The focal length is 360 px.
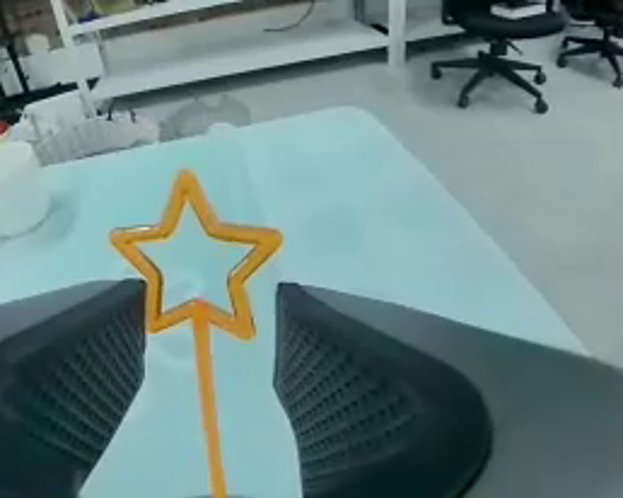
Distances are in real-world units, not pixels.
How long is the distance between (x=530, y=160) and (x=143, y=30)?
7.850ft

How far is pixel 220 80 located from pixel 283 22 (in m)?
0.672

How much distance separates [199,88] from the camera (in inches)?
80.67

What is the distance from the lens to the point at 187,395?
0.268 meters

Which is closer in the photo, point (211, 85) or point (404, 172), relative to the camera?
point (404, 172)

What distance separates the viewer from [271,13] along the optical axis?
7.101ft

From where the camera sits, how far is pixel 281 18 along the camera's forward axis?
87.07 inches

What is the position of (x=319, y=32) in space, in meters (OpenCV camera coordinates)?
(0.118, -1.412, 2.177)

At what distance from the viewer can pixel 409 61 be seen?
7.025 ft

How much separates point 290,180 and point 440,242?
0.180m

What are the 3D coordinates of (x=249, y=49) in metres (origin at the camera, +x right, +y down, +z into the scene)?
(-0.349, -1.233, 2.033)

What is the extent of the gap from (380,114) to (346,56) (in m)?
0.772

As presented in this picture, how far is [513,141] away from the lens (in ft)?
5.150

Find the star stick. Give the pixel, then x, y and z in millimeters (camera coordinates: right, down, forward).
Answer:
(201,255), at (-107, 9, 362)

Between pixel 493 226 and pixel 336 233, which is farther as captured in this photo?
pixel 493 226

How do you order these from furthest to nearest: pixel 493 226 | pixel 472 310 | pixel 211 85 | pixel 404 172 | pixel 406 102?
pixel 211 85, pixel 406 102, pixel 493 226, pixel 404 172, pixel 472 310

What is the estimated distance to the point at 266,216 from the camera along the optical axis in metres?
0.392

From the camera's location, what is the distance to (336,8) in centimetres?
227.0
